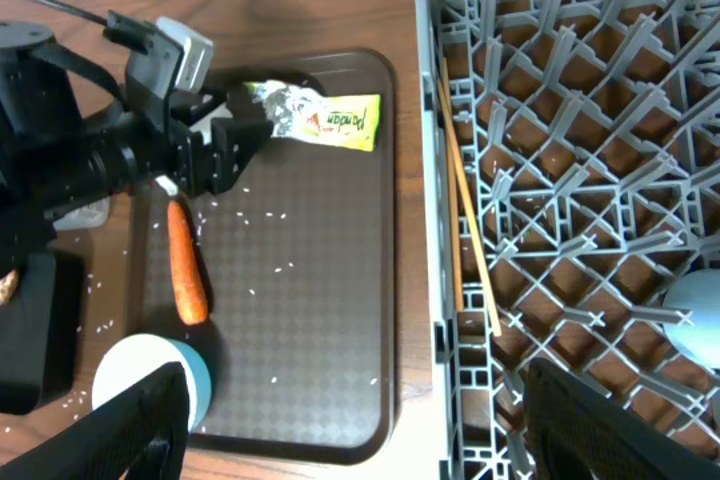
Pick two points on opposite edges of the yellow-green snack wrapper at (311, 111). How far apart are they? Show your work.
Physical size: about 5.3 cm
Edges: (307, 141), (314, 92)
Size in the image = sqrt((314 - 307)^2 + (141 - 92)^2) = 49 px
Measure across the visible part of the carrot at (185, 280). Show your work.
Physical size: about 13.2 cm
Edges: (168, 206), (196, 323)
Size in the image = sqrt((196 - 168)^2 + (323 - 206)^2) = 120 px
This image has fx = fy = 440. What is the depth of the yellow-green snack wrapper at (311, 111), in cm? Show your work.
Depth = focal length * physical size / size in the image = 440 * 5.3 / 49 = 47.6 cm
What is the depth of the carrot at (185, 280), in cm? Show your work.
Depth = focal length * physical size / size in the image = 440 * 13.2 / 120 = 48.4 cm
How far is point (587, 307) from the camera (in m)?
0.37
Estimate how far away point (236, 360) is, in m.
0.45
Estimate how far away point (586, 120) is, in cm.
38.9
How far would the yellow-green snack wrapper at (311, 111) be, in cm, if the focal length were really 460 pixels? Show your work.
Depth = focal length * physical size / size in the image = 460 * 5.3 / 49 = 49.8 cm
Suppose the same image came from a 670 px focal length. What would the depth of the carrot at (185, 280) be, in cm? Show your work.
Depth = focal length * physical size / size in the image = 670 * 13.2 / 120 = 73.7 cm
